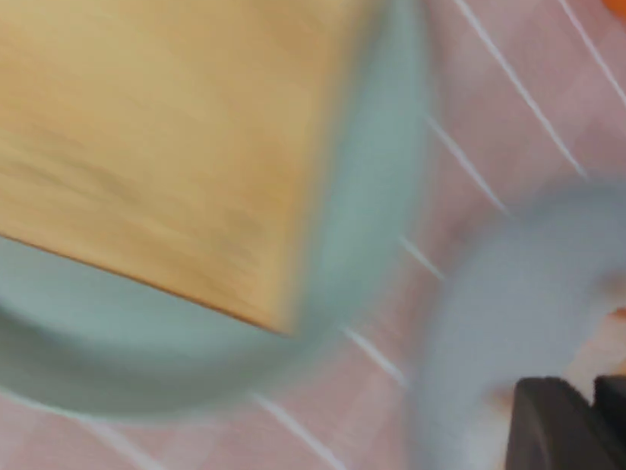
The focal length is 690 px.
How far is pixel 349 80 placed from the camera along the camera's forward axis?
237mm

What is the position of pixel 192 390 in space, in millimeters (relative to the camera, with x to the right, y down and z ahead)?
(-37, 48, 212)

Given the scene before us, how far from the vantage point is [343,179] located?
23.7 cm

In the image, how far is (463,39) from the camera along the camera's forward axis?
0.263 metres

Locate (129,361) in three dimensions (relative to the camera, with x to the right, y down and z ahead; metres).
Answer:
(-0.055, 0.038, 0.205)

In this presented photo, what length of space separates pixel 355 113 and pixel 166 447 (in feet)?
0.417

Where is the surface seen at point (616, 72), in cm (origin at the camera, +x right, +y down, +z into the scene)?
(13.0, -6.9, 30.1)

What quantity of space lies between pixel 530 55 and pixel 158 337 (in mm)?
182

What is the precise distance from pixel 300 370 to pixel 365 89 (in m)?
0.099

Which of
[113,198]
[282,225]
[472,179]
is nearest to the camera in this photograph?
[113,198]

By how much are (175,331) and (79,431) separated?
41 mm

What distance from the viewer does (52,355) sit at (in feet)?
0.646

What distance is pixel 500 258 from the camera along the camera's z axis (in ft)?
0.888

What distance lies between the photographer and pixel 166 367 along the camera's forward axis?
210 mm

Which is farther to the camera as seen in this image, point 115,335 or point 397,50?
point 397,50

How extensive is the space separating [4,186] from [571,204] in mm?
215

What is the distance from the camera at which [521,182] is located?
277mm

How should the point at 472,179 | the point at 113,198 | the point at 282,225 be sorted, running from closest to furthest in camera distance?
the point at 113,198 < the point at 282,225 < the point at 472,179

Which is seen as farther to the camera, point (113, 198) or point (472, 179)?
point (472, 179)

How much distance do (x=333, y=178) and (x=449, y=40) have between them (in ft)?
0.237

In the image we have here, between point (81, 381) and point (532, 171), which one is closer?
point (81, 381)

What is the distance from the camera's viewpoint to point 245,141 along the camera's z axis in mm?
204

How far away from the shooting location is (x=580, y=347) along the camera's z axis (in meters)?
0.291
